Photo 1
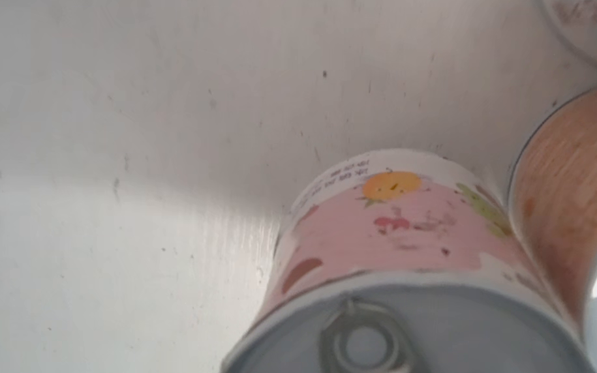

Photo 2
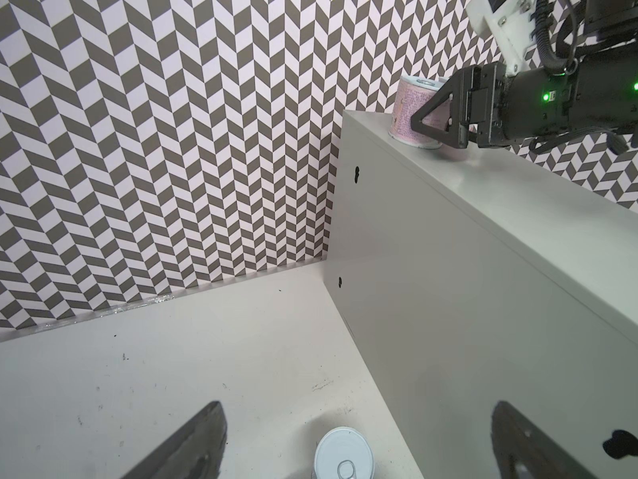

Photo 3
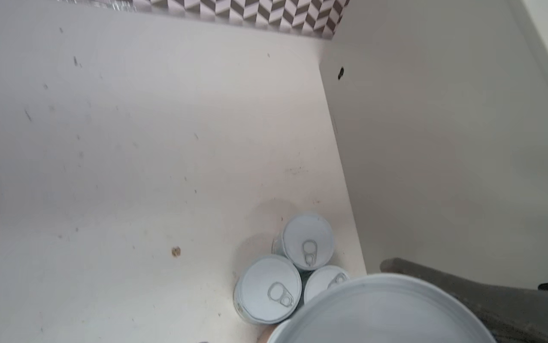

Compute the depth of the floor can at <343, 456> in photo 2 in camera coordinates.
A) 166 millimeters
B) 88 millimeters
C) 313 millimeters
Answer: C
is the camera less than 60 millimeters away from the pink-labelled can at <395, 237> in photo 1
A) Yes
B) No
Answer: B
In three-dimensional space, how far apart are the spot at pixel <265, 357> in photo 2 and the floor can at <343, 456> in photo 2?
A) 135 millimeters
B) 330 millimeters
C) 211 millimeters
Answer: C
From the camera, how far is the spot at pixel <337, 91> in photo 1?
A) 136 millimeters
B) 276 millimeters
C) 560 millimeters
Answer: A
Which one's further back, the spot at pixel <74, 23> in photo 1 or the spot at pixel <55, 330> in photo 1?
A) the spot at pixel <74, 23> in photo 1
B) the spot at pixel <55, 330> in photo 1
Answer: B
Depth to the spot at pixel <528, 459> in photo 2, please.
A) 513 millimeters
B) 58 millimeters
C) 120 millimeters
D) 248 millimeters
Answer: B
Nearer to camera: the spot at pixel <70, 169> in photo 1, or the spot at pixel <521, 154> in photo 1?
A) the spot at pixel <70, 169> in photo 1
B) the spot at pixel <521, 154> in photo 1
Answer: B
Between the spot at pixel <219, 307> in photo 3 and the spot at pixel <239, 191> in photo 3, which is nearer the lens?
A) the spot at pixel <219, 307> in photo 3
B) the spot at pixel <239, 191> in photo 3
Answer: A
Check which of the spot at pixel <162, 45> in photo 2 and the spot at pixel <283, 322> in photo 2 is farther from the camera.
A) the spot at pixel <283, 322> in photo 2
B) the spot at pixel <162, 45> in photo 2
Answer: A
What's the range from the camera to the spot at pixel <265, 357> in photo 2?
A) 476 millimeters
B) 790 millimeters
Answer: A
